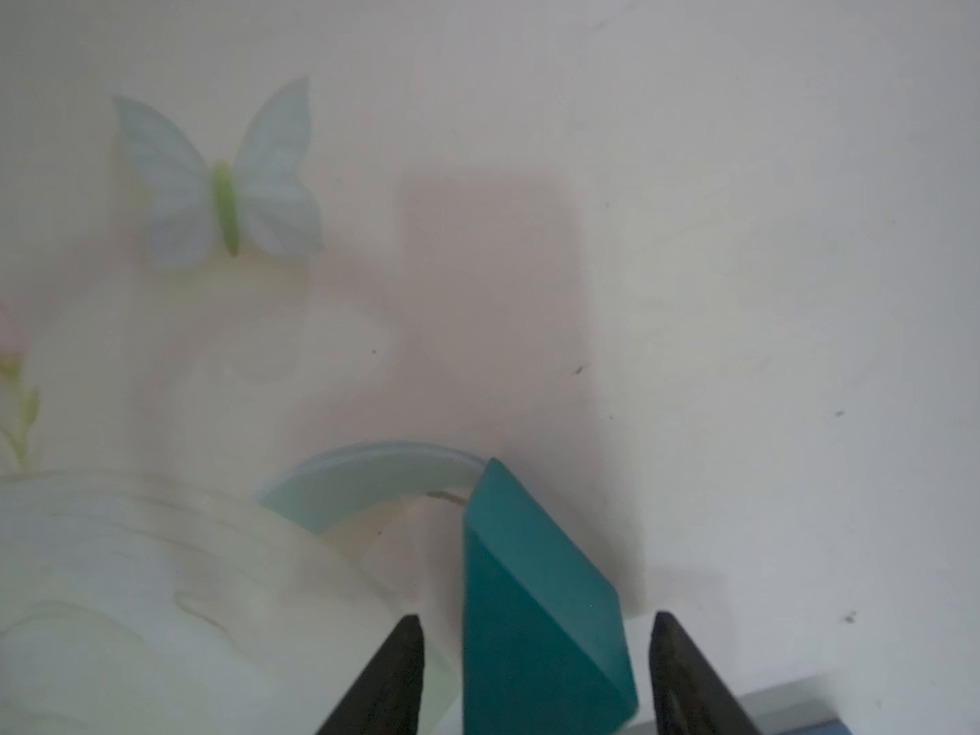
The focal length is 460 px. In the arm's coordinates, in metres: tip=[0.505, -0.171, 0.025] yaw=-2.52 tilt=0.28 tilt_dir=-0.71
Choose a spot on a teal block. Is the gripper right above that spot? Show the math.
Teal block: pixel (548, 667)
Where the gripper would land: (541, 643)
Error right in the image ≈ 0.002 m
Error up in the image ≈ 0.006 m, ignoring height (the point only appears below the landing spot because of the viewpoint)
Image right, in the arm's axes = (cos(yaw), sin(yaw)) = (cos(-2.52), sin(-2.52)) = (-0.813, -0.582)
Image up, in the arm's axes = (-sin(yaw), cos(yaw)) = (0.582, -0.813)
Move = error right × image right + error up × image up = 0.002 × (-0.813, -0.582) + 0.006 × (0.582, -0.813) = (0.002, -0.006) m
Goal = tip + move = (0.505, -0.171) + (0.002, -0.006) = (0.507, -0.177) m
Length of the move = √(0.002² + (-0.006)²) = 0.006 m
Lined up (within 0.02 m)? 0.006 < 0.02, so yes
